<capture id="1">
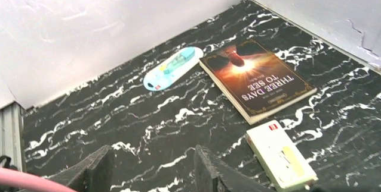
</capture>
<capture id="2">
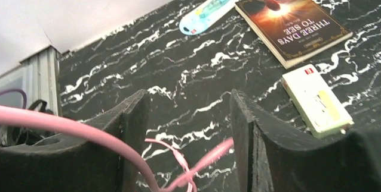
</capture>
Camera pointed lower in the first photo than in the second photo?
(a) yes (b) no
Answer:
(b) no
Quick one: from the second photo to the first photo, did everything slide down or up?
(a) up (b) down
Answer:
(b) down
